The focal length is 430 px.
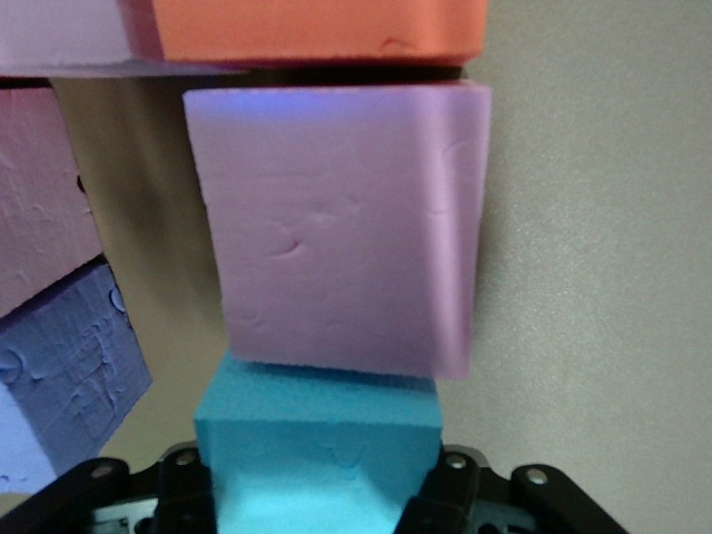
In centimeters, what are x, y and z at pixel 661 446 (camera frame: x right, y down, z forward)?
(11.7, 6.8, 16.6)

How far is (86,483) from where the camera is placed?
10.1 centimetres

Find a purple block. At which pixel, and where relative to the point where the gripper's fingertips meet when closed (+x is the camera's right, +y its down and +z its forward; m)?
[62,377], offset (-0.093, -0.025, -0.016)

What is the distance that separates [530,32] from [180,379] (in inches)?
7.39

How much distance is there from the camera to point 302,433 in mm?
104

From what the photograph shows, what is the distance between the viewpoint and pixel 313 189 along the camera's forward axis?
0.283 ft

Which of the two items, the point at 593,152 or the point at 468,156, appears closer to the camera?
the point at 468,156

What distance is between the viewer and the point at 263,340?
0.104 m

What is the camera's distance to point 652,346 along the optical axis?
14.9cm

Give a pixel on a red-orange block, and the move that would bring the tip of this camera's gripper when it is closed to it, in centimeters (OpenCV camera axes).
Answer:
[312, 28], offset (0.2, -10.5, -8.9)

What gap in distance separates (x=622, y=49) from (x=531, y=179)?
4.0cm

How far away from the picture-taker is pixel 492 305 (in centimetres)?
15.3

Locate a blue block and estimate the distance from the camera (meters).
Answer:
[323, 446], 0.106 meters

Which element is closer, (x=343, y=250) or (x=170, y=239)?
(x=343, y=250)

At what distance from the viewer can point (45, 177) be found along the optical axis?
145mm

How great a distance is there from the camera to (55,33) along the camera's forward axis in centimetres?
8.4

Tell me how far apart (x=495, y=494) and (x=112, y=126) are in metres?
0.167

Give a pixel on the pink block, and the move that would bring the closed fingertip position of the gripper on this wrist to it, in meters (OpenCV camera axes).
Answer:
(345, 221), offset (0.007, -0.072, -0.076)

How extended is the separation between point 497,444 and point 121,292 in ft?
0.555

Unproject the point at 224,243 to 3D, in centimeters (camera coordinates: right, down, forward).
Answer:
(-3.0, -0.6, 9.4)

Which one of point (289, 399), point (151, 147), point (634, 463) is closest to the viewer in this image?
point (289, 399)
